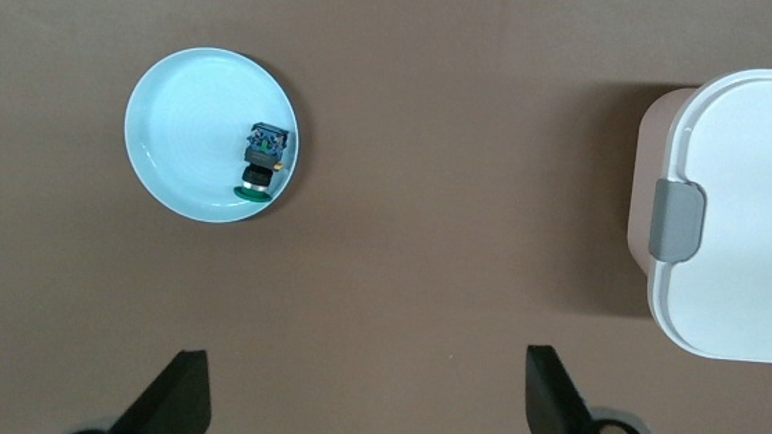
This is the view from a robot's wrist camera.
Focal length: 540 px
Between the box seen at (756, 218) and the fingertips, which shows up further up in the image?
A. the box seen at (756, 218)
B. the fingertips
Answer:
A
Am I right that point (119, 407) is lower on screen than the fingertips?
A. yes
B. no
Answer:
A
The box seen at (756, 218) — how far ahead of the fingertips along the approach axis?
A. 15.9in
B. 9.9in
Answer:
B
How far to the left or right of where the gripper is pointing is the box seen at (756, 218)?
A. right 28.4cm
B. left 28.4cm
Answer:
A
